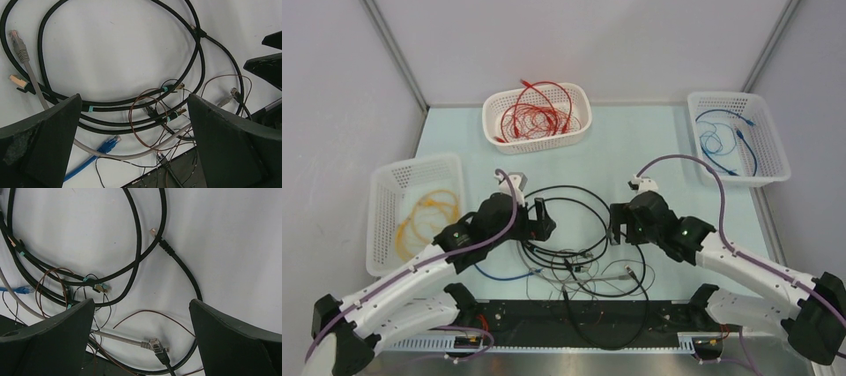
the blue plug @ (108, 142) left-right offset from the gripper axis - left: 1.6 inches
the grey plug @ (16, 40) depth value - 9.2 inches
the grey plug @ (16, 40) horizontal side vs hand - left
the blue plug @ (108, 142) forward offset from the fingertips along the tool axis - 0.7 inches
